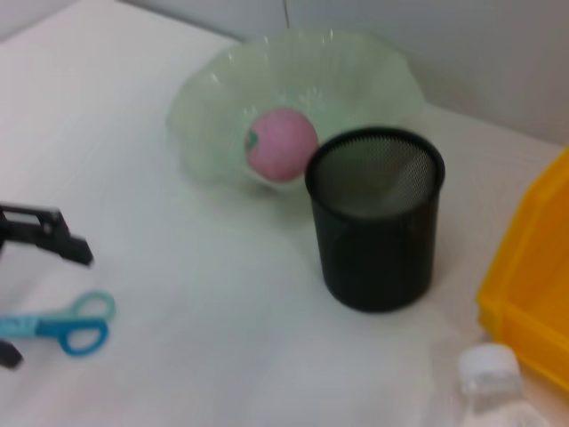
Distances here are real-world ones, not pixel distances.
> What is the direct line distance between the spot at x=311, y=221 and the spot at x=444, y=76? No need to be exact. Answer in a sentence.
Between the spot at x=311, y=221 and the spot at x=444, y=76, the distance is 18 cm.
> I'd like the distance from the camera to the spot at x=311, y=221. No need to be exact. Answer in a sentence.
From the viewpoint of this photo, the spot at x=311, y=221 is 44 cm away.
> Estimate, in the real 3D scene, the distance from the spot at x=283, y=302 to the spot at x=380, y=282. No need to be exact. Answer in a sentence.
The estimated distance from the spot at x=380, y=282 to the spot at x=283, y=302 is 8 cm.
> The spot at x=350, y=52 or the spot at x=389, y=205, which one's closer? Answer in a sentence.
In the depth comparison of the spot at x=389, y=205 and the spot at x=350, y=52, the closer one is the spot at x=389, y=205.
